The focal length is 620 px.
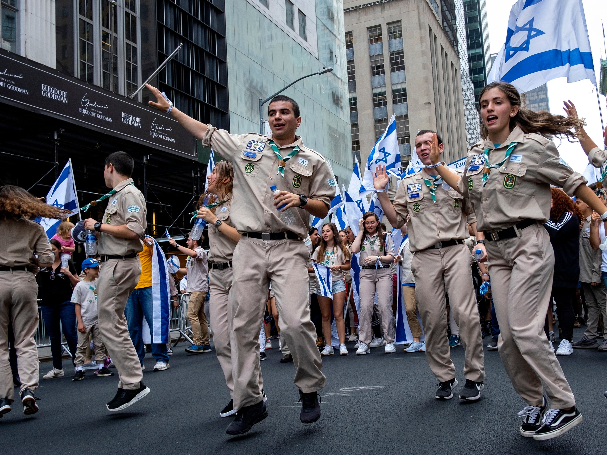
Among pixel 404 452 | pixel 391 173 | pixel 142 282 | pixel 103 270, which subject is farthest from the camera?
pixel 391 173

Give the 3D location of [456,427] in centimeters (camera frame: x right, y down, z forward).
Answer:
(96, 125, 385)

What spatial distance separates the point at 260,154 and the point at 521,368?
2.21 metres

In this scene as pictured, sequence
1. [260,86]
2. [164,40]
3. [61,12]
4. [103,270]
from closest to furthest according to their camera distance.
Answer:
[103,270]
[61,12]
[164,40]
[260,86]

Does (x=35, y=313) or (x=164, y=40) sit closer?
(x=35, y=313)

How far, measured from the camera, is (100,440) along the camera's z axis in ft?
13.9

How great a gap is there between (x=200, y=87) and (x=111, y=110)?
380 inches

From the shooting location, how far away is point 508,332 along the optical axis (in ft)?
11.9

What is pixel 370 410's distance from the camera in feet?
15.0

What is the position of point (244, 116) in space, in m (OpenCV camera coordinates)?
(-3.02, -5.67, 31.59)

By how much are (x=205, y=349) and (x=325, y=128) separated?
30.3 meters

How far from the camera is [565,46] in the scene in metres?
7.53

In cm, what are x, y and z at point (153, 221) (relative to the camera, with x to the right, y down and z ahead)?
(-615, -23, 2546)

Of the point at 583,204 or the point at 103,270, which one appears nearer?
the point at 103,270

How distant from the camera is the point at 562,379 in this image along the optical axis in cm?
347

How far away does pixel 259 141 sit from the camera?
4380 mm

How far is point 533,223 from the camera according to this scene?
12.2 ft

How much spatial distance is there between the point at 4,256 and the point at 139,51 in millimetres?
20879

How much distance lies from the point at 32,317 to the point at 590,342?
677cm

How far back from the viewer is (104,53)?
22.4 m

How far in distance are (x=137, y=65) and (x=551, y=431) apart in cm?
2382

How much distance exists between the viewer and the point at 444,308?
16.5 feet

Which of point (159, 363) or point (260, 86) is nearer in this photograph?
point (159, 363)
